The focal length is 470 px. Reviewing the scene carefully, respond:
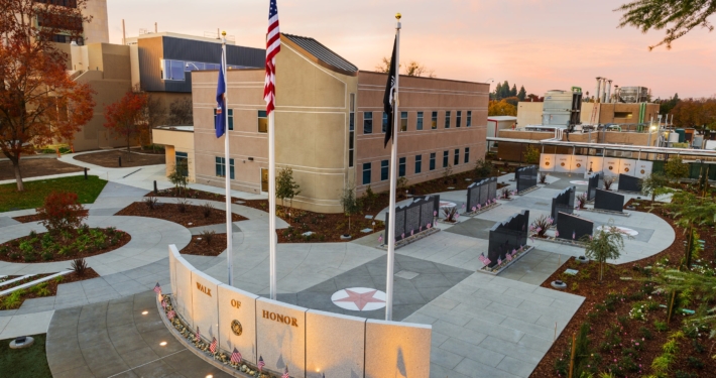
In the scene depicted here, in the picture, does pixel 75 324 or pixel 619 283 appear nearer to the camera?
pixel 75 324

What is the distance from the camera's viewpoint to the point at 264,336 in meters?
11.2

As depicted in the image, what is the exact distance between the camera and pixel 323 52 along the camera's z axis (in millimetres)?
29234

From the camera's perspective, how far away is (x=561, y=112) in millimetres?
73125

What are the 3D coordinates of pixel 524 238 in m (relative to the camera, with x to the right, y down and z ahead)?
(7.64, 2.26, 21.42)

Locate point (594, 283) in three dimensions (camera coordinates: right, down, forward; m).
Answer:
(8.85, 3.55, 17.50)

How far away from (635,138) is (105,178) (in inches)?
2196

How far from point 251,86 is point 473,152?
77.2 feet

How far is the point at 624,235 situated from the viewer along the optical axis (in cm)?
2434

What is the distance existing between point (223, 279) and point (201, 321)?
5.08 meters

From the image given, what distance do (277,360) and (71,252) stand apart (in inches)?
551

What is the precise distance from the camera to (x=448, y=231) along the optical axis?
80.9 feet

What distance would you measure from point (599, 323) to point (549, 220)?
37.3 feet

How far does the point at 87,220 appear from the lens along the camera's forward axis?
2589cm

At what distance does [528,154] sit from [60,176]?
147 feet

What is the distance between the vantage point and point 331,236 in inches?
920

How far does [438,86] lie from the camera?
38219 mm

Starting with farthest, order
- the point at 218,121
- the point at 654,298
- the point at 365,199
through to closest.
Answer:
the point at 365,199 > the point at 654,298 > the point at 218,121

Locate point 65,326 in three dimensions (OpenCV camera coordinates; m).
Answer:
(-8.56, 4.01, 13.67)

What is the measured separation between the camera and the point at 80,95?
35906 mm

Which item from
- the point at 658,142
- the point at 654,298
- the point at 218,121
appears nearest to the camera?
the point at 218,121

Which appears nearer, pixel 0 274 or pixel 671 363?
pixel 671 363

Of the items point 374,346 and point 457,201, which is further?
point 457,201
